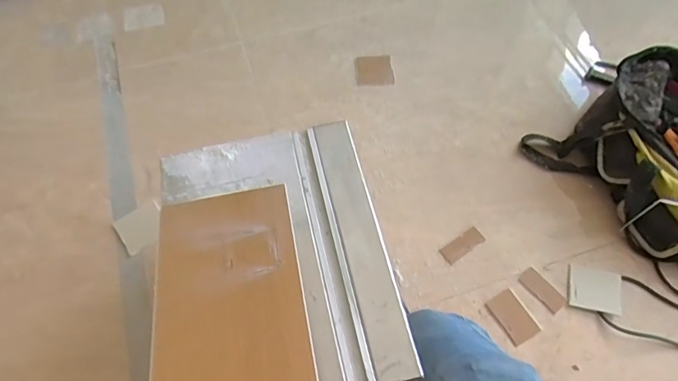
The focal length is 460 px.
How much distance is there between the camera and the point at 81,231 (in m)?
0.954

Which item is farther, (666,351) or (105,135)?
(105,135)

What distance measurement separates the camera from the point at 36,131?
42.45 inches

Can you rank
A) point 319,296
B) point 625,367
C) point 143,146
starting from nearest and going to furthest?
point 319,296 < point 625,367 < point 143,146

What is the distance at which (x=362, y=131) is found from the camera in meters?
1.062

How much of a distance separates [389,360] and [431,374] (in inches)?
4.13

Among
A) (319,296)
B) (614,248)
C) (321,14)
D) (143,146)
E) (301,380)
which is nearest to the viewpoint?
(301,380)

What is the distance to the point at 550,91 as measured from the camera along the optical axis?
1.050 meters

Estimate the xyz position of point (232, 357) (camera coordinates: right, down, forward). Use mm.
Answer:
(-121, 190, 524)

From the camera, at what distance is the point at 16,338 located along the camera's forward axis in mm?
847

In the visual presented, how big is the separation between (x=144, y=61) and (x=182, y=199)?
650mm

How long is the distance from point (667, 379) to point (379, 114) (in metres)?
0.748

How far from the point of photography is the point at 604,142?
921 mm

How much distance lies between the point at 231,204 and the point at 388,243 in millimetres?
373

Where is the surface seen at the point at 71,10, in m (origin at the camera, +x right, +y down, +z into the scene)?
(-0.722, -0.487, 1.246)

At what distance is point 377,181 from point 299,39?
0.462 meters

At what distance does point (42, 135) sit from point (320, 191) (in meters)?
0.783

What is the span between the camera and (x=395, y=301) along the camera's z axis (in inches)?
23.47

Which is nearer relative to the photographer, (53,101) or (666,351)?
(666,351)

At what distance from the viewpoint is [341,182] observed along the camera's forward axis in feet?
2.237

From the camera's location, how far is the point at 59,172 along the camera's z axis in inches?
40.11

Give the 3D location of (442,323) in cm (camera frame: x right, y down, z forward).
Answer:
(16.0, 20.5, 70.9)

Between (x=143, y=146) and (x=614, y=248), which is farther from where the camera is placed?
(x=143, y=146)
